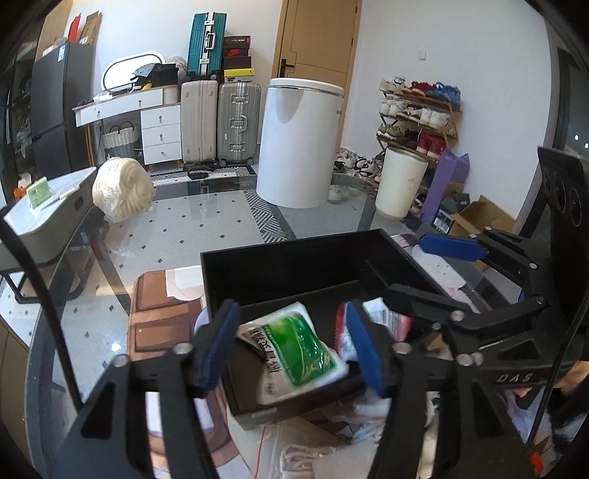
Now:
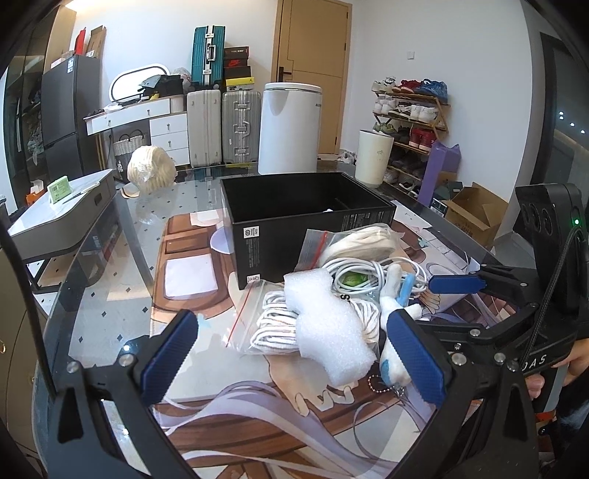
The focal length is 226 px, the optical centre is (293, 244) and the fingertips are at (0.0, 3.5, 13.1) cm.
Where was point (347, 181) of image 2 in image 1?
[386, 244]
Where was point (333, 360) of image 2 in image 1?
out of view
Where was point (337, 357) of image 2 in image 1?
out of view
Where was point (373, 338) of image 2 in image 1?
out of view
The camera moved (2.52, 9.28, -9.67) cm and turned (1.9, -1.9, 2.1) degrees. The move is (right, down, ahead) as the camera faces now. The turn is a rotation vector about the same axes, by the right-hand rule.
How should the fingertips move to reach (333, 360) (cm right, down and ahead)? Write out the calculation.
Match in image 1: out of view, so can't triangulate
Depth by eye ≈ 11.1 cm
Right of the camera ≈ 2.2 cm
Down from the camera ≈ 6.4 cm
From the fingertips = (right, down, depth) - fingertips = (2.2, 6.4, 11.1) - (0.0, 3.5, 13.1) = (2.2, 2.9, -2.0) cm
Would the fingertips close on that exact spot? no
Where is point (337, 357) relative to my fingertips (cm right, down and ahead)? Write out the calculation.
Match in image 1: out of view, so can't triangulate
Depth by eye ≈ 11.1 cm
Right of the camera ≈ 2.4 cm
Down from the camera ≈ 6.2 cm
From the fingertips = (right, down, depth) - fingertips = (2.4, 6.2, 11.1) - (0.0, 3.5, 13.1) = (2.4, 2.7, -2.0) cm
Would the fingertips close on that exact spot? no
